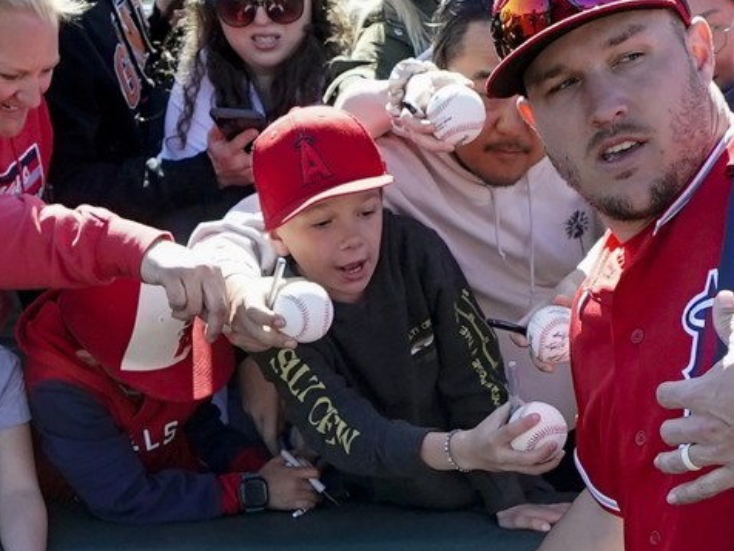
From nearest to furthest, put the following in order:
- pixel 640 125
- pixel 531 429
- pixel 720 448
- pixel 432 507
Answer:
pixel 720 448 < pixel 640 125 < pixel 531 429 < pixel 432 507

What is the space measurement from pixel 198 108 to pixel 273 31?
26 cm

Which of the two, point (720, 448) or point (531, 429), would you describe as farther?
point (531, 429)

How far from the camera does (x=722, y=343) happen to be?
87.1 inches

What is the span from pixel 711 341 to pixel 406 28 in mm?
2108

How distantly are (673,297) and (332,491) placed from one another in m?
1.42

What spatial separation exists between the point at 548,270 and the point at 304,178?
2.47 ft

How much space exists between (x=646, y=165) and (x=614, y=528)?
2.44ft

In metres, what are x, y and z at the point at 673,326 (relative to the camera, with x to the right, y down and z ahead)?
(0.41, 0.07, 2.28)

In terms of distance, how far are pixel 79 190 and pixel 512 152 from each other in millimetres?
1004

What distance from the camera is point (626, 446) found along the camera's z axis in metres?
2.36

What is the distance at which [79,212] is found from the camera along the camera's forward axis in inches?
123

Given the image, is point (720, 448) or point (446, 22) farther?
point (446, 22)

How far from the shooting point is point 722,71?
442 cm

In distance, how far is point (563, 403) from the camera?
143 inches

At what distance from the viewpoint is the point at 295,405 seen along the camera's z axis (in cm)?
333

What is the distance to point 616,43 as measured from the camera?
2.28 meters

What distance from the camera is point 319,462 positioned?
3.57 m

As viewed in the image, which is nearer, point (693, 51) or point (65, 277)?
point (693, 51)

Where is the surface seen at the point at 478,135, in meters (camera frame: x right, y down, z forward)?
(0.23, -0.29, 3.50)

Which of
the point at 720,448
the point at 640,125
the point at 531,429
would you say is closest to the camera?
the point at 720,448

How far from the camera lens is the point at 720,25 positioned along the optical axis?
4294 millimetres

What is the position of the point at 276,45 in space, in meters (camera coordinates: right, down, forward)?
(-0.21, -0.55, 3.93)
